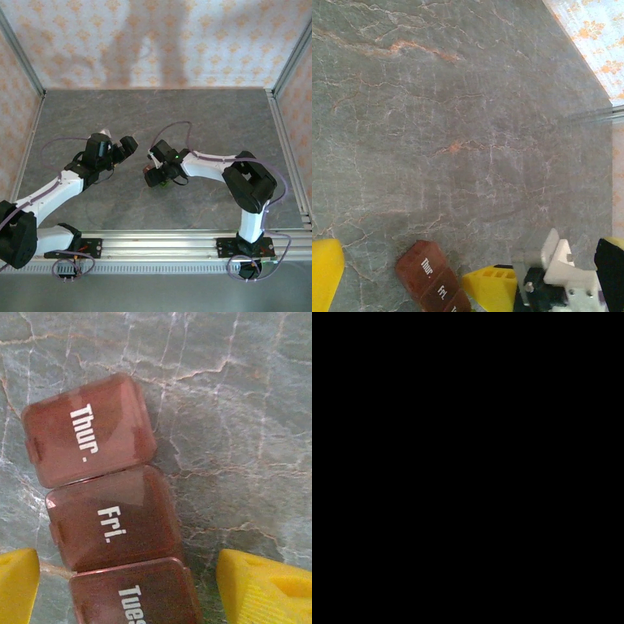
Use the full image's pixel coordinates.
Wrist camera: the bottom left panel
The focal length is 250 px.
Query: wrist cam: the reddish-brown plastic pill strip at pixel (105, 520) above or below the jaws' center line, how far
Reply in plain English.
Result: Should be 0.02 m up.
